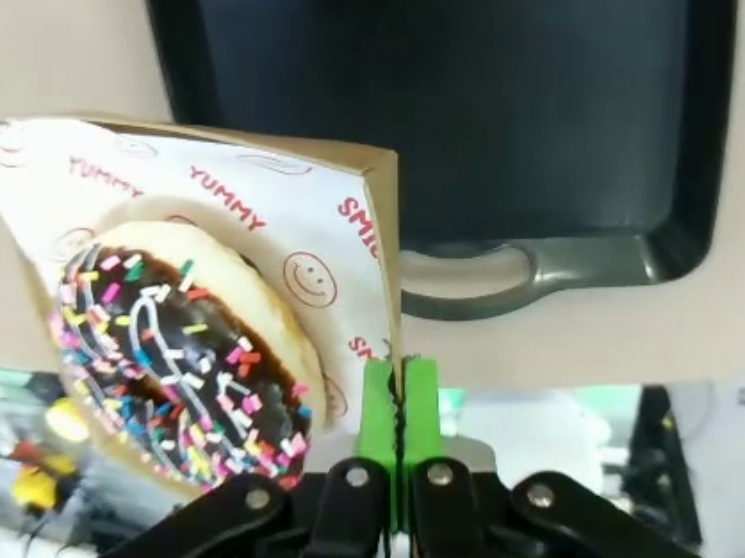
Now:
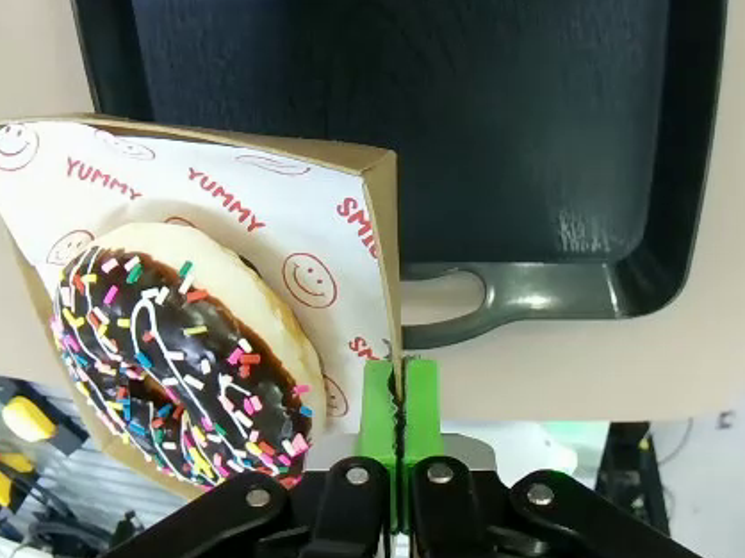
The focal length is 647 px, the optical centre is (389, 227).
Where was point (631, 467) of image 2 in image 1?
[655, 446]
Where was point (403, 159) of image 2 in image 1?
[455, 148]
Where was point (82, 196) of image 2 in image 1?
moved
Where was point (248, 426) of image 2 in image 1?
moved
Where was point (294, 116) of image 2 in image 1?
[356, 112]
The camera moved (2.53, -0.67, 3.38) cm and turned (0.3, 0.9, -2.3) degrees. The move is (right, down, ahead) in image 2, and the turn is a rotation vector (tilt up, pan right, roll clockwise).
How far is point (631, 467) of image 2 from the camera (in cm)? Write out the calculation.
Match in image 1: (655, 446)
Lens distortion: too large to triangulate
Depth ≈ 145.6 cm
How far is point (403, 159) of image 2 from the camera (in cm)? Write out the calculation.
Match in image 1: (455, 148)
Lens distortion: small
Without the rotation = (455, 148) rotated by (-0.3, -0.9, 2.3) degrees = (448, 154)
Disparity in x = 448 - 403 = 45 px
Pixels from centre = 448 - 389 = 59 px
Depth = (focal length × move right - pixels from centre × move ahead) / disparity = (647 × 2.53 - 59 × 3.38) / 45 = (1636.91 - 199.42) / 45 = 1437.49 / 45 = 31.9 cm
